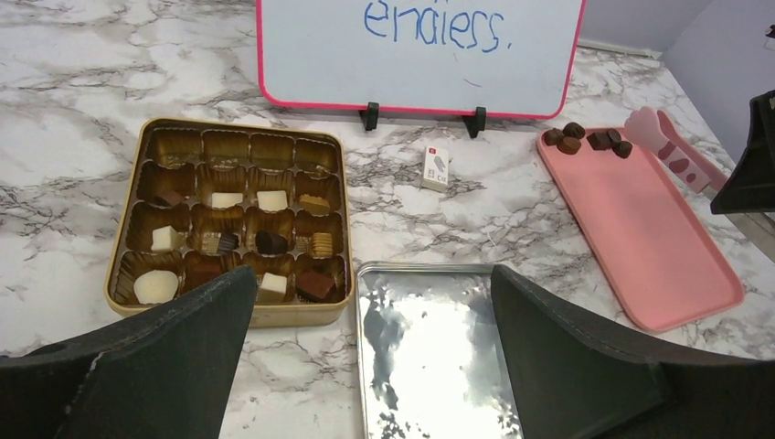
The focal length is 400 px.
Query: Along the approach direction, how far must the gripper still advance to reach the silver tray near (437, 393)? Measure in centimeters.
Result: 3.2 cm ahead.
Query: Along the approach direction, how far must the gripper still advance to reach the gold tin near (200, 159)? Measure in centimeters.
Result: 20.8 cm ahead.
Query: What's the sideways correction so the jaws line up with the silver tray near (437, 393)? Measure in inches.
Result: About 2.0 in to the right, I think.
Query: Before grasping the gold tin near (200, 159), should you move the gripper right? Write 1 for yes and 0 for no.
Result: 0
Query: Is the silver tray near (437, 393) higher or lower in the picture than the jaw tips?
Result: The silver tray near (437, 393) is lower in the picture.
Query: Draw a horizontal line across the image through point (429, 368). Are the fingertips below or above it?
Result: The fingertips appear above point (429, 368) in the image.
